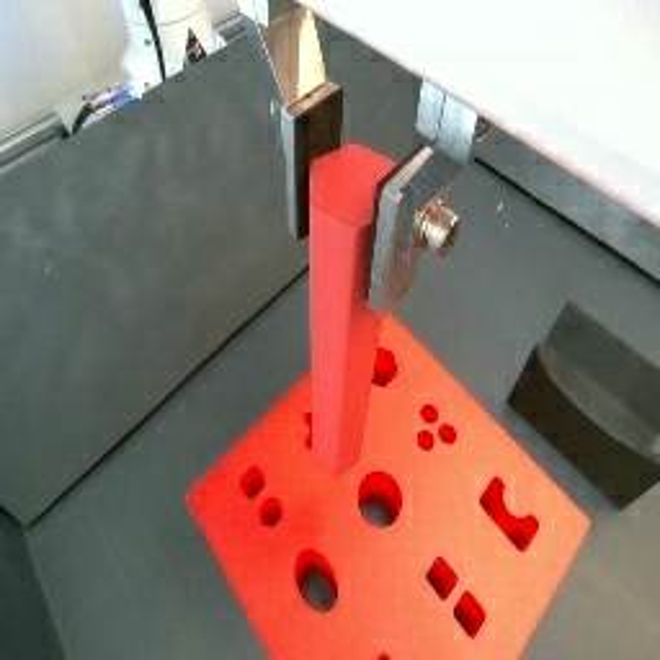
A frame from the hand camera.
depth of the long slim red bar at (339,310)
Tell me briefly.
The long slim red bar at (339,310) sits 154 mm from the camera.
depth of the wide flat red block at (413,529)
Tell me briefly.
The wide flat red block at (413,529) sits 309 mm from the camera.
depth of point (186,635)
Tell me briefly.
Point (186,635) sits 325 mm from the camera.
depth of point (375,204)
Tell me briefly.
Point (375,204) sits 123 mm from the camera.
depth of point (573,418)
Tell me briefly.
Point (573,418) sits 354 mm from the camera.
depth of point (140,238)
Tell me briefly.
Point (140,238) sits 400 mm from the camera.
